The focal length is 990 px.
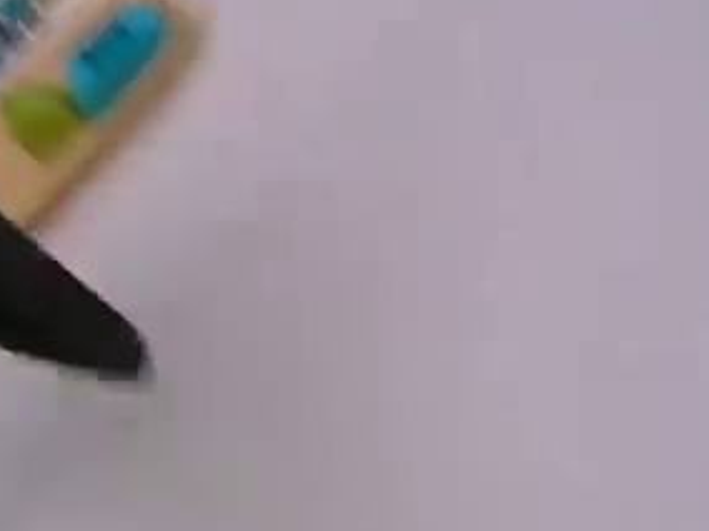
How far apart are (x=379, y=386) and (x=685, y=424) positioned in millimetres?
98

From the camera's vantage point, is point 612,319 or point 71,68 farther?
point 71,68

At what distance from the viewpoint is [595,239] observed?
34.2cm

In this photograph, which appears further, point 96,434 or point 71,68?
point 71,68

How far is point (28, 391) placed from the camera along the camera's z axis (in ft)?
1.408

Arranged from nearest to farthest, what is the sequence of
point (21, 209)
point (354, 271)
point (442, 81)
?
point (354, 271) < point (442, 81) < point (21, 209)

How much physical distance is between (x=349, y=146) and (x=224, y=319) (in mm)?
90

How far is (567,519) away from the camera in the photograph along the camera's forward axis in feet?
0.966

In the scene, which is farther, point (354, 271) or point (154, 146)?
point (154, 146)

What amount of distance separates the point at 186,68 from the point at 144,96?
0.090 feet

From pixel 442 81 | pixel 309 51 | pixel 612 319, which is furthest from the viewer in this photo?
pixel 309 51

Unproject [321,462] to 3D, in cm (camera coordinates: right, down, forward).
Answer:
(-1.2, 6.8, 34.1)

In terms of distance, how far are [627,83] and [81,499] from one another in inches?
10.17

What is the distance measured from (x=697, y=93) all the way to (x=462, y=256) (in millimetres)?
94

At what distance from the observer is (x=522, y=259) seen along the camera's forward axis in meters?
0.350

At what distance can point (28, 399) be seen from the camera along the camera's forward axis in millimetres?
427

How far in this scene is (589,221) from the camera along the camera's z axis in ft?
1.137

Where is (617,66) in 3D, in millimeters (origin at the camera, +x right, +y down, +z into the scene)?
(93, -72, 378)

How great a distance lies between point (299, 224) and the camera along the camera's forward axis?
1.339 ft

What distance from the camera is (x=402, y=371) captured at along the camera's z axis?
34.6cm

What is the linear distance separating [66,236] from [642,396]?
290mm

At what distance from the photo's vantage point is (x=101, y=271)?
45.1 centimetres

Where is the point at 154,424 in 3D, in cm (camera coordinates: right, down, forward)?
(-8.0, 6.3, 38.5)
